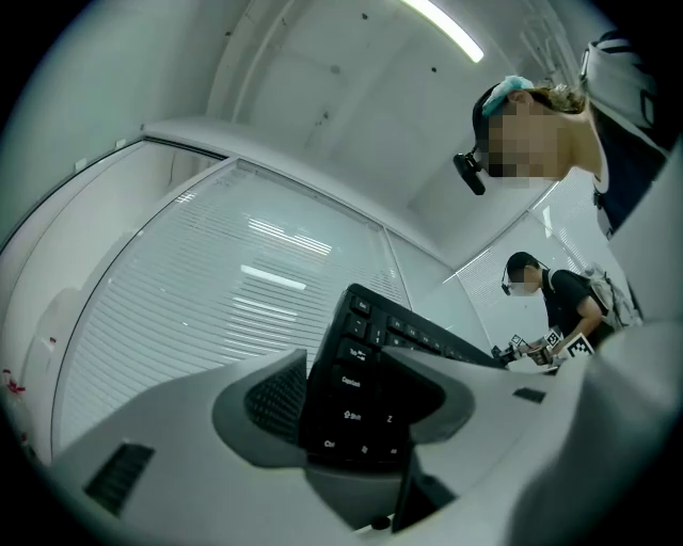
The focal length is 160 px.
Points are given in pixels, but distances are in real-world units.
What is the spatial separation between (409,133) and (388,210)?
1.24 m

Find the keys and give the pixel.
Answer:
(358, 395)

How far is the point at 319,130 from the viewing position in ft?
5.31

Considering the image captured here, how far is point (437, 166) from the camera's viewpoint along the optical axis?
1990 mm

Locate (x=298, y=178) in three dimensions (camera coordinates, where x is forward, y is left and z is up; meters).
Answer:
(1.055, 0.326, 0.688)

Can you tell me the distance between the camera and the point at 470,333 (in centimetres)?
106.9

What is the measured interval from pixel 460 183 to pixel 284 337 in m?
2.82

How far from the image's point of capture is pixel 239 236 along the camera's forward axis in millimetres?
561

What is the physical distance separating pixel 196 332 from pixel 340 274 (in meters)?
0.57

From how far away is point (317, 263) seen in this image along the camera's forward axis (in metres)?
0.70

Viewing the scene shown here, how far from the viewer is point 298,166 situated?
1.21 m

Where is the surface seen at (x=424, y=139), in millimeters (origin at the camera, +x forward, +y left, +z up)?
(1710, -1122, 1855)

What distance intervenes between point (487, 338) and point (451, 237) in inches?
51.79

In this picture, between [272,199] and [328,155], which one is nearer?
[272,199]

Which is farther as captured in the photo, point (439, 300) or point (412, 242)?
point (412, 242)

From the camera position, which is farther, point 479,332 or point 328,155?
point 328,155

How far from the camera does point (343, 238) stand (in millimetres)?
957

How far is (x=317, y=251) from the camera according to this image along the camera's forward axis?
2.481 ft
